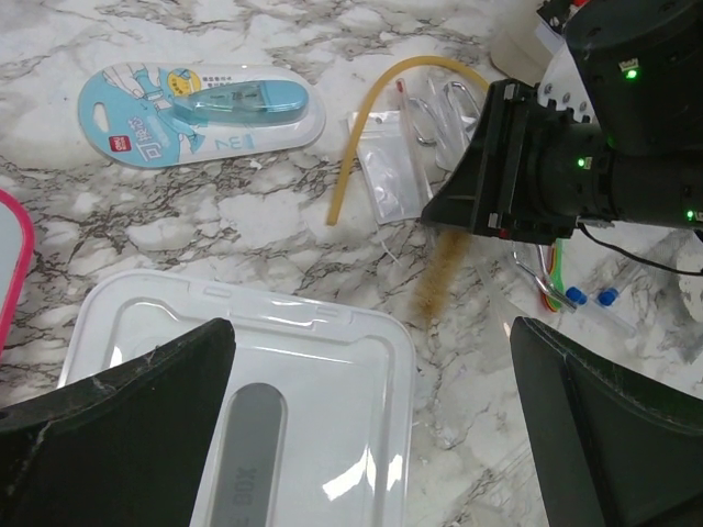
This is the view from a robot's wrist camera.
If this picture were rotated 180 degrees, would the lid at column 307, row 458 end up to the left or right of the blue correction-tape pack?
left

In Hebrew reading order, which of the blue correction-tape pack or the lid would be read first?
the lid

